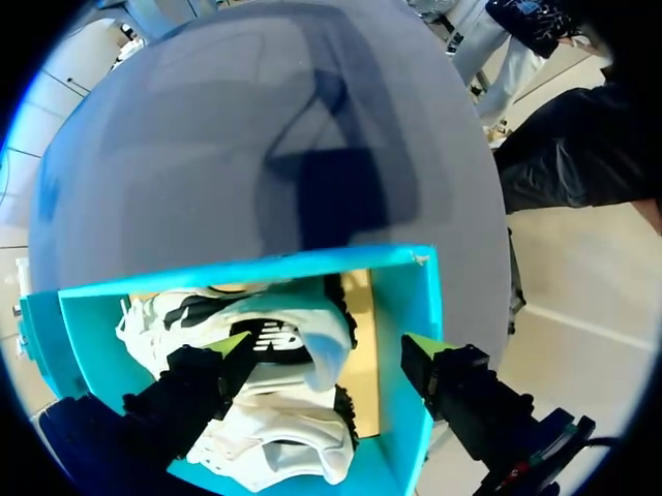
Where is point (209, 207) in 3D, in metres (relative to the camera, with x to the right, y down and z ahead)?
(-0.147, -0.056, 0.236)

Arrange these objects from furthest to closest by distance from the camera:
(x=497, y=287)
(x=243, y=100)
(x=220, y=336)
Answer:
(x=497, y=287), (x=243, y=100), (x=220, y=336)

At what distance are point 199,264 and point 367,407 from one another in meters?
0.294

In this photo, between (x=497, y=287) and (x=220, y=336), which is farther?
(x=497, y=287)

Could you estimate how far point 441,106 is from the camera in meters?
0.247

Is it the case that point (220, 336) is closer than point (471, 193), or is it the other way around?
point (220, 336)

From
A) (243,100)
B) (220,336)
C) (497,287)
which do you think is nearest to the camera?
(220,336)

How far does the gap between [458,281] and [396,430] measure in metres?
0.201

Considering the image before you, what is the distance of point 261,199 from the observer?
0.239m

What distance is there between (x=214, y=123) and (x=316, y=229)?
0.209m

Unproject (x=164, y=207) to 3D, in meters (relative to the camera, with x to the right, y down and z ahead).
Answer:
(-0.224, -0.062, 0.232)

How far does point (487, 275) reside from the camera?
0.257 meters

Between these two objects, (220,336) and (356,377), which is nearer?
(220,336)

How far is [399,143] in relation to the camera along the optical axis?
24.5 centimetres

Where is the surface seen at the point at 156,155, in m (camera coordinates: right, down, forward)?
(-0.259, -0.147, 0.227)

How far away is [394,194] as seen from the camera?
0.809ft

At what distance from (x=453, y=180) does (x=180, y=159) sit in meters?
0.375

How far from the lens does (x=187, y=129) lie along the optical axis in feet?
0.752

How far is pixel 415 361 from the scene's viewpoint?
86mm

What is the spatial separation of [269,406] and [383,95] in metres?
0.428

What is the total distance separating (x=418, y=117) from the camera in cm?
24.6

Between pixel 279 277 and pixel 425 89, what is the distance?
0.349 m

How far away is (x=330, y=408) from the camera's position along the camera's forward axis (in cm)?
20.6
